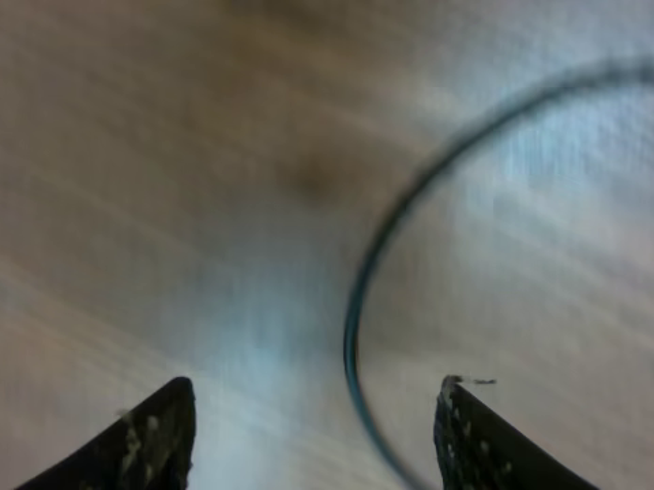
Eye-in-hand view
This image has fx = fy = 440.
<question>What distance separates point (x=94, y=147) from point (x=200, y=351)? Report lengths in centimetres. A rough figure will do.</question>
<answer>Looks like 7 centimetres.</answer>
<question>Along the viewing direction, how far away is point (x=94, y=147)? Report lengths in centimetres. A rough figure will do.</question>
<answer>I'd say 13 centimetres.</answer>
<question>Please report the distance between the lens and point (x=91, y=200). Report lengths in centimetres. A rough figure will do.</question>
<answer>14 centimetres, roughly.</answer>
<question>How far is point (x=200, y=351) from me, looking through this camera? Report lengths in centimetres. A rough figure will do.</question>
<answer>15 centimetres.</answer>
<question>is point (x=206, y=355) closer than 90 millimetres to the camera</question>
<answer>no</answer>
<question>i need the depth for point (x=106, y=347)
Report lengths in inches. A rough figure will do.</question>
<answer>Approximately 6 inches.</answer>
